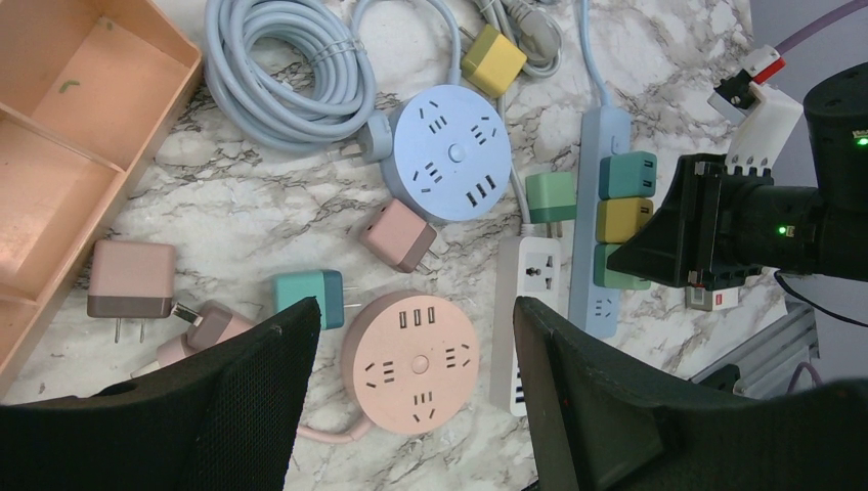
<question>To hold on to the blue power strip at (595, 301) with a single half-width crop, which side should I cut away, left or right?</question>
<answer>Left.</answer>
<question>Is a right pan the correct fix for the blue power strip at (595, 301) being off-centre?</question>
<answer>Yes.</answer>
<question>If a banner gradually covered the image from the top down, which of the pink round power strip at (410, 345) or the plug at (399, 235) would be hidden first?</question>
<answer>The plug.</answer>
